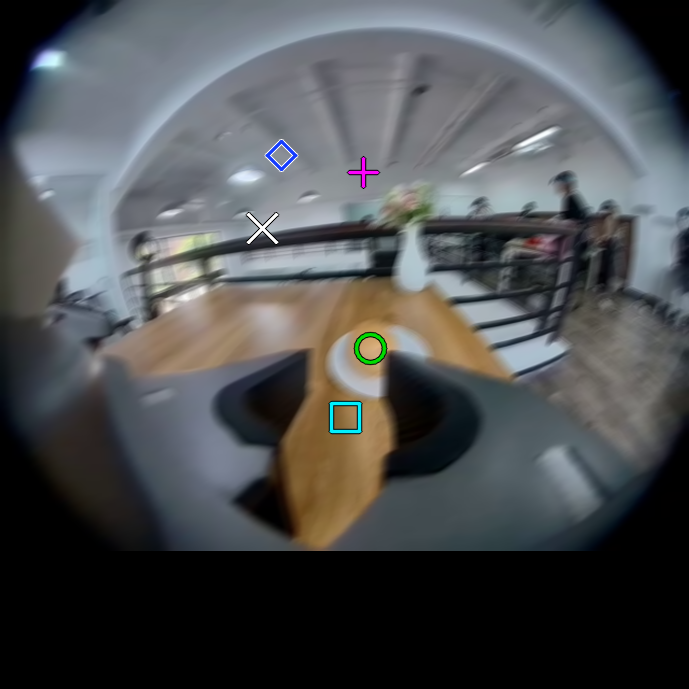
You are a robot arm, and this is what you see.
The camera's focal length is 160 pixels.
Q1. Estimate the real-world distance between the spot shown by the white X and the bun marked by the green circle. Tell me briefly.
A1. Estimated: 6.77 m.

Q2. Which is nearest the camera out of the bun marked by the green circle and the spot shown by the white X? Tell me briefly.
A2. Looks like the bun marked by the green circle.

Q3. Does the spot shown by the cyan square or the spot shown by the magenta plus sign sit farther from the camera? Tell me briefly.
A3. That would be the spot shown by the magenta plus sign.

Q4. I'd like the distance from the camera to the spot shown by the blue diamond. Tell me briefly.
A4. The spot shown by the blue diamond sits about 3.96 m away.

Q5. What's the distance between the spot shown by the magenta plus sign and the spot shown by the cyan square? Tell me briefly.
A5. Estimated: 6.24 m.

